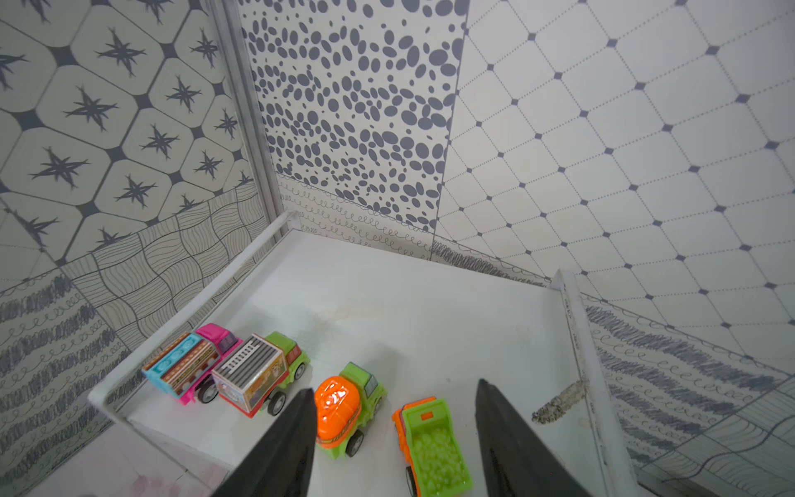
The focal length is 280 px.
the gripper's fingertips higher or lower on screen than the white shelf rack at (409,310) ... lower
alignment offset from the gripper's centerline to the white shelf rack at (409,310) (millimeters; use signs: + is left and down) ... [-12, 68]
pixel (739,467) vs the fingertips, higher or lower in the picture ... lower
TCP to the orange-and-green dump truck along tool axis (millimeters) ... 24
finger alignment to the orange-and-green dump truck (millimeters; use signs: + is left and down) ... [-18, 63]
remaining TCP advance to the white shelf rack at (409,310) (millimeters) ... 129
